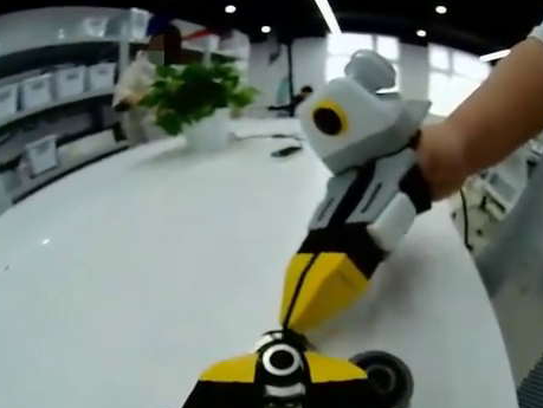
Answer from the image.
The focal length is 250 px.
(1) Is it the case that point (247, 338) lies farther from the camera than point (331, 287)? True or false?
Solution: true
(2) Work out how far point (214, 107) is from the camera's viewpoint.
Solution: 67.3 cm
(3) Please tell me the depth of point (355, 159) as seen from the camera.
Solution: 18.1 cm
